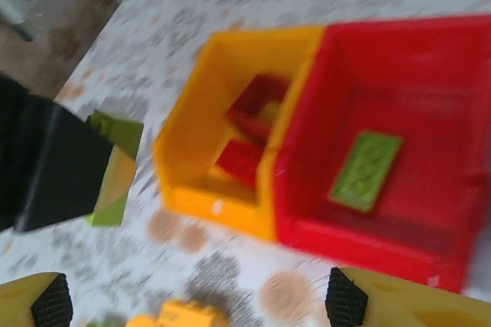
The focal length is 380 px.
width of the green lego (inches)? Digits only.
1.3
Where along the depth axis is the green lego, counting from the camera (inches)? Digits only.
11.9
